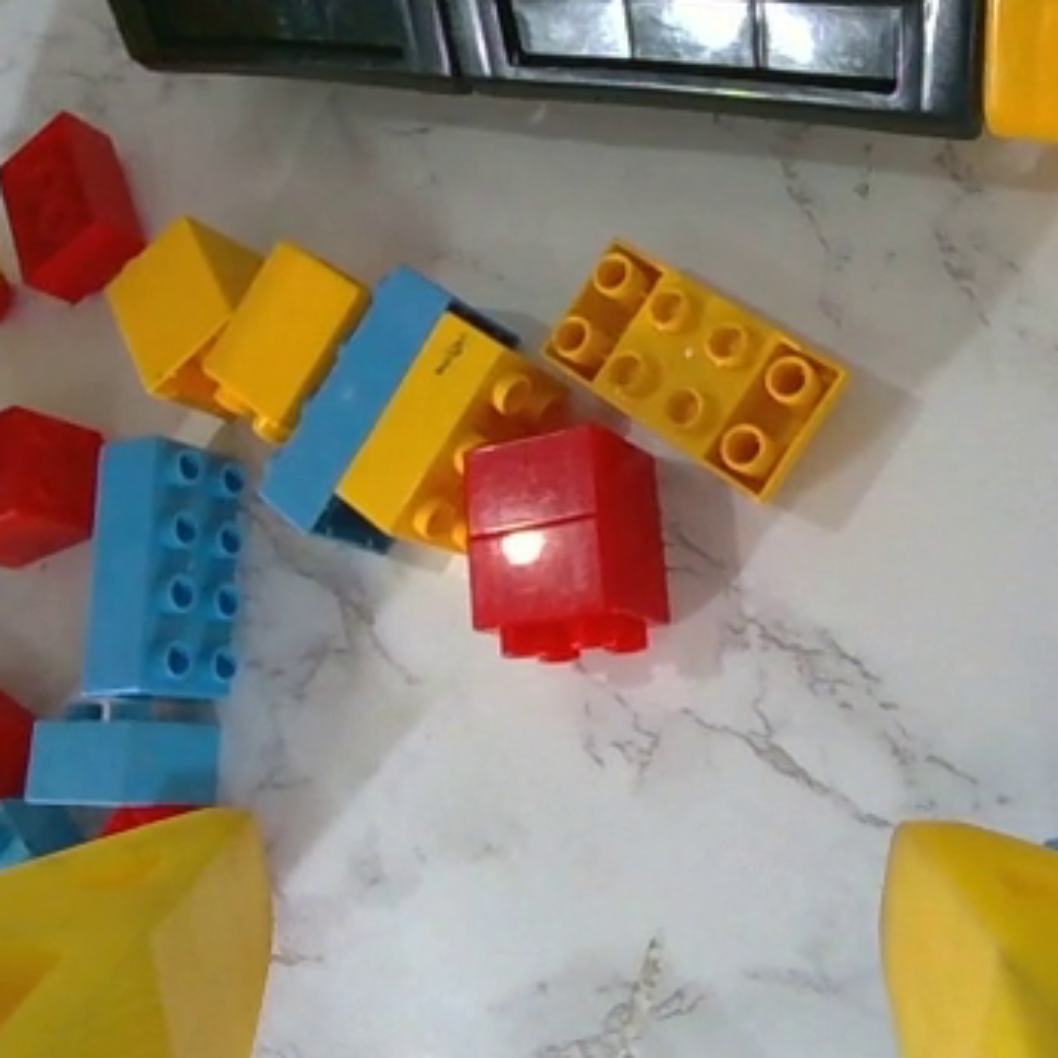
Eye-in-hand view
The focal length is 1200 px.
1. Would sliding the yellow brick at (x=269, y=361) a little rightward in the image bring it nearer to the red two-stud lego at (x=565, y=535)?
yes
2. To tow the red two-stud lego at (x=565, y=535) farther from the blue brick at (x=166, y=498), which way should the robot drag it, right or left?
right
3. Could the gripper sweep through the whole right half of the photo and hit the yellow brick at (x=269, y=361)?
no
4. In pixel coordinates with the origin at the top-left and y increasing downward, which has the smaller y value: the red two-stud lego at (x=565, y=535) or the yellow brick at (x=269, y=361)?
the yellow brick
